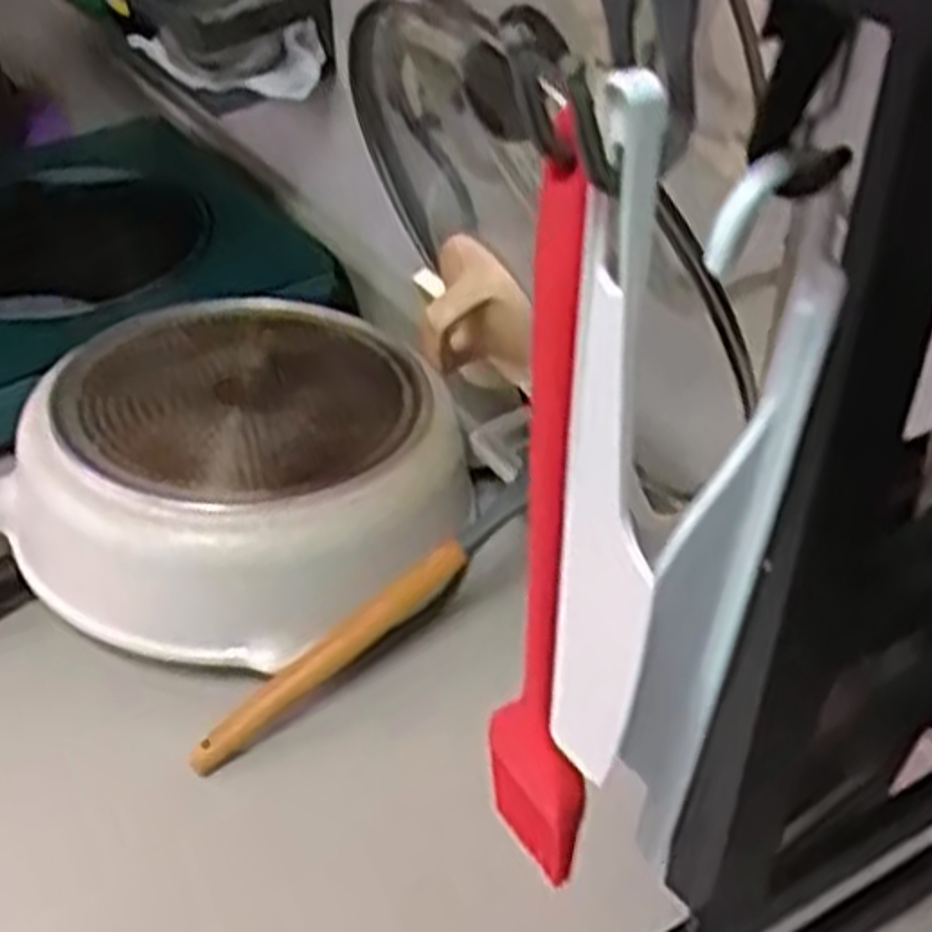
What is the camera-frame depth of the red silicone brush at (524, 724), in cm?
26.1
